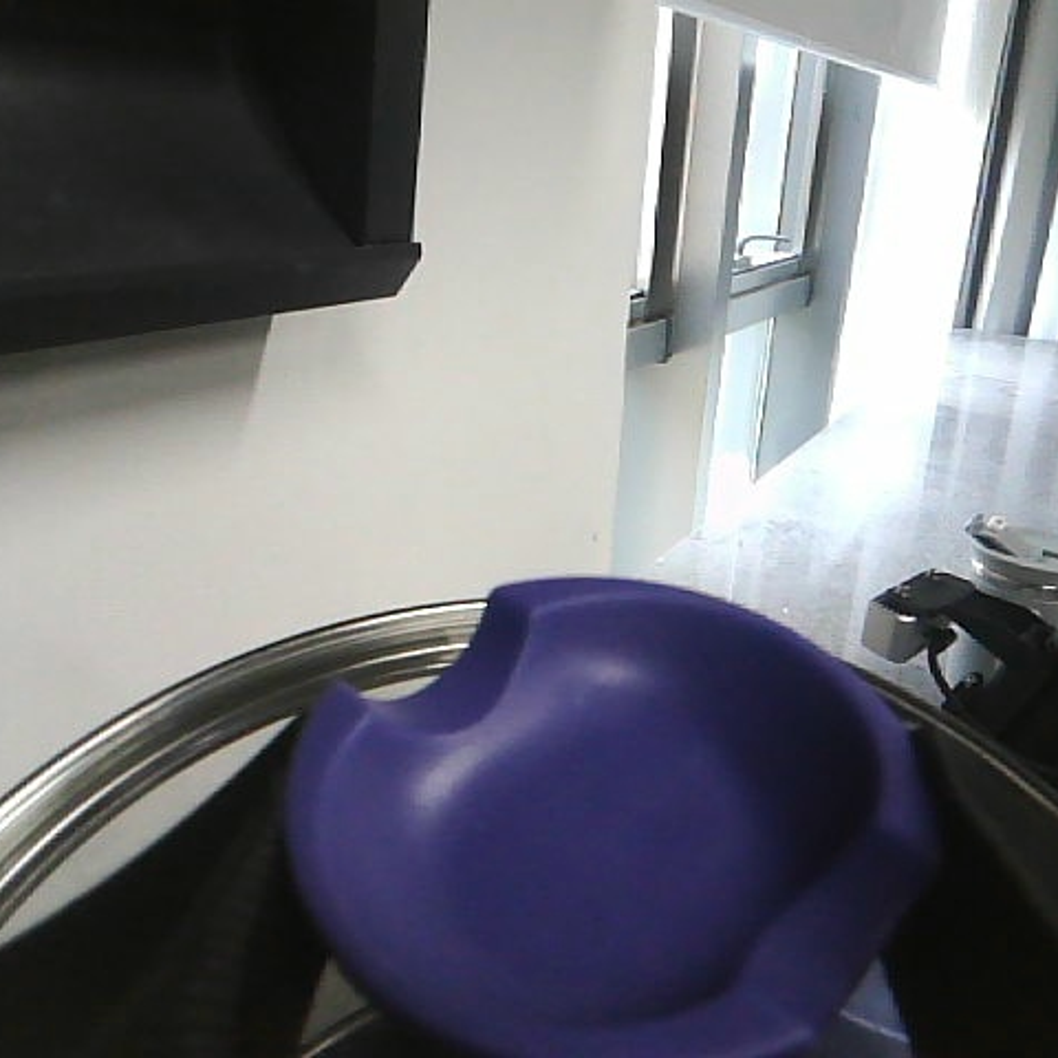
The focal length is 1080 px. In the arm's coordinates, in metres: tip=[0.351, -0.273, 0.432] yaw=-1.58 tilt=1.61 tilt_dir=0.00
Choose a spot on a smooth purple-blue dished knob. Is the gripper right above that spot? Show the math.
Smooth purple-blue dished knob: at (642, 836)
Where the gripper would land: (616, 793)
Error right in the picture: about 0.002 m
Error up in the picture: about -0.018 m
Picture right, in the arm's axes = (cos(yaw), sin(yaw)) = (cos(-1.58), sin(-1.58)) = (-0.009, -1.000)
Picture up, in the arm's axes = (-sin(yaw), cos(yaw)) = (1.000, -0.009)
Move = error right * picture right + error up * picture up = 0.002 * (-0.009, -1.000) + (-0.018) * (1.000, -0.009) = (-0.018, -0.002) m
Goal = tip + move = (0.351, -0.273) + (-0.018, -0.002) = (0.333, -0.275) m
Length of the move = sqrt((-0.018)^2 + (-0.002)^2) = 0.018 m
Lined up (within 0.02 m)? 0.018 < 0.02, so yes
